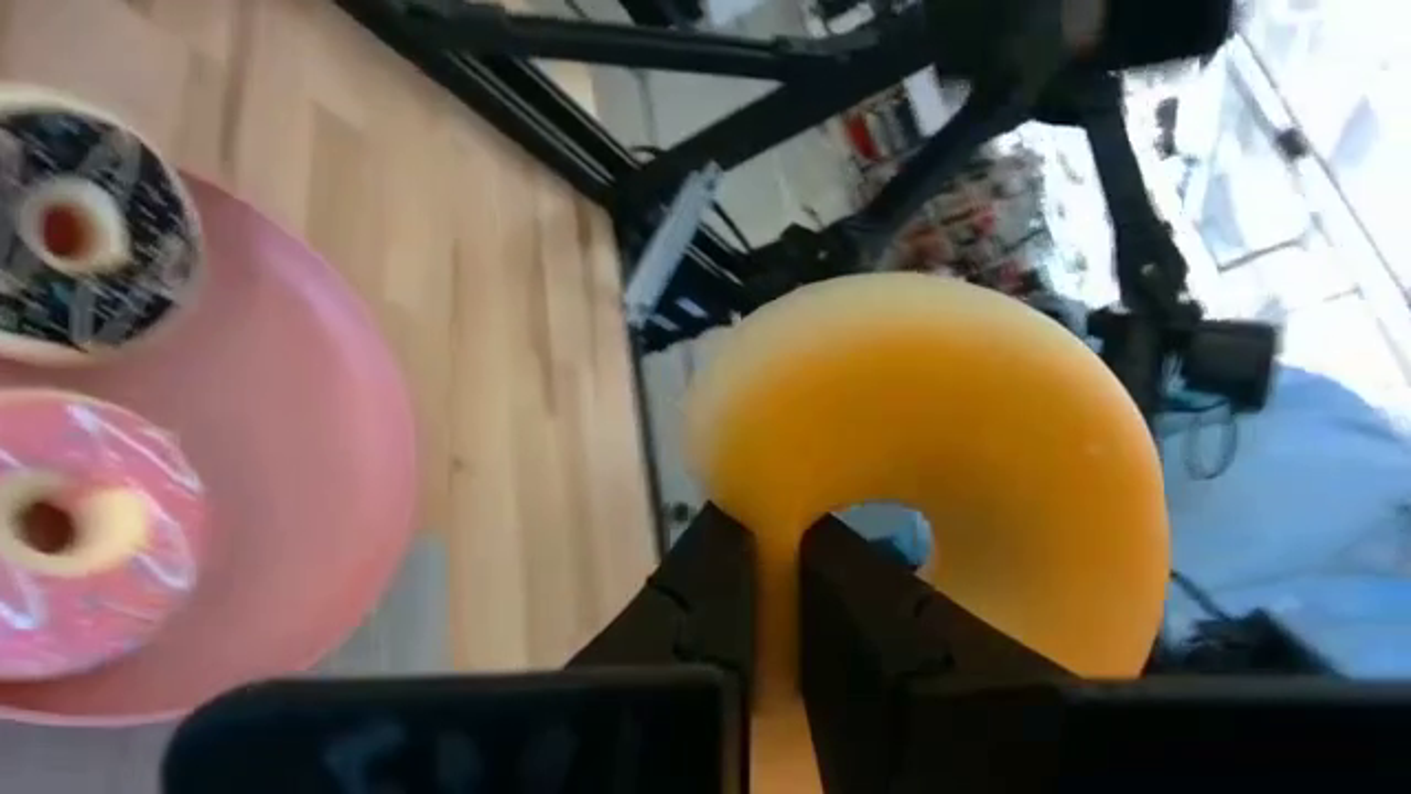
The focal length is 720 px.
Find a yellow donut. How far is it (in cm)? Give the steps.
Location: (898, 389)
Opposite edges: (714, 502), (1155, 460)
Size in the image = sqrt((1155 - 714)^2 + (502 - 460)^2) = 443 px
Real size: about 6.1 cm
Depth = focal length * real size / size in the image = 720 * 6.1 / 443 = 9.9 cm
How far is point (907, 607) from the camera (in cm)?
7.1
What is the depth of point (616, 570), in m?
0.471
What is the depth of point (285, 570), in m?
0.275
